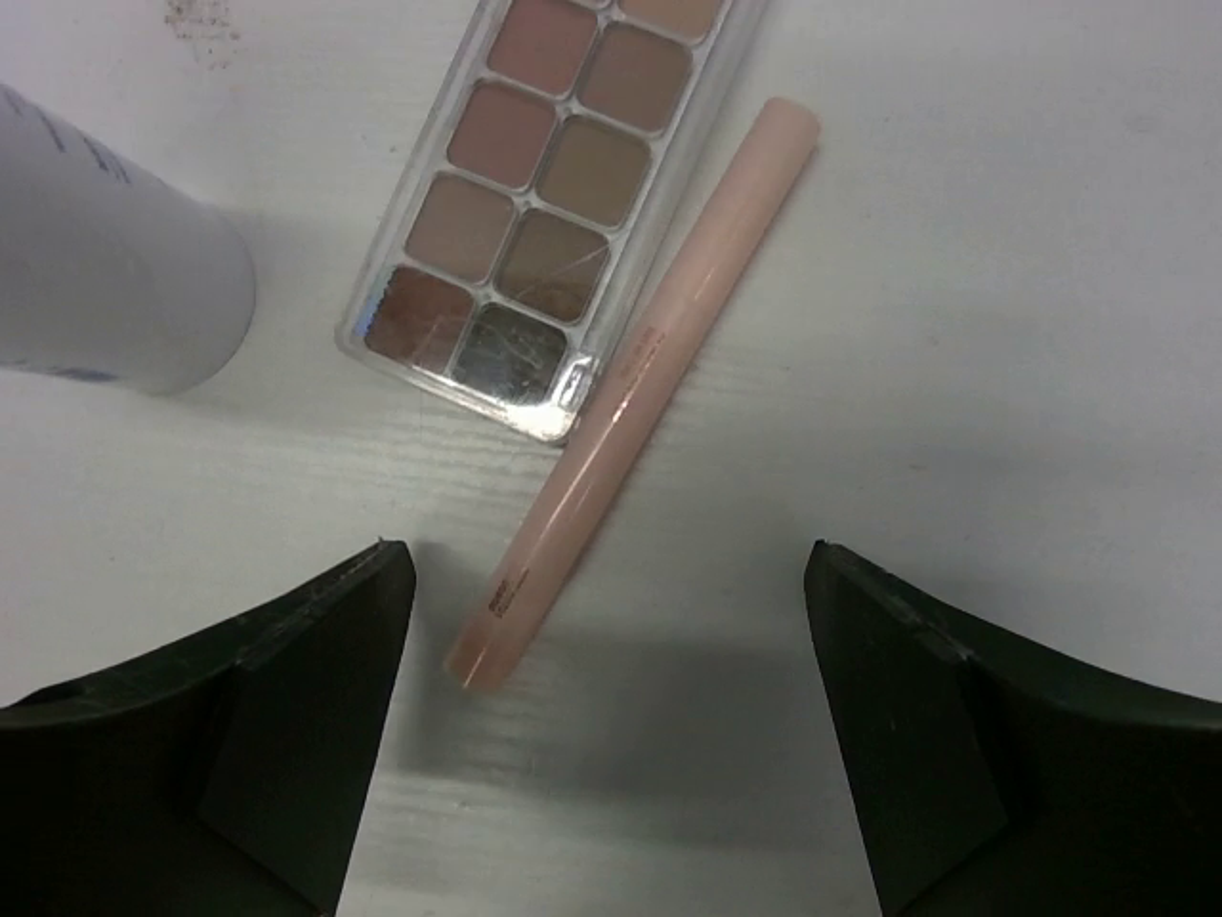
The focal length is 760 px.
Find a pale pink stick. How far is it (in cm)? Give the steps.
Pixel: (640, 383)
Opposite edges: (467, 687), (799, 107)
Apparent size = sqrt((799 - 467)^2 + (687 - 107)^2) = 668 px
Physical size ≈ 13.2 cm
Distance from the camera = focal length * physical size / apparent size = 760 * 13.2 / 668 = 15.0 cm
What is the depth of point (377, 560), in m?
0.13
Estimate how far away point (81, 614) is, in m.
0.16
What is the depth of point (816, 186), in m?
0.15
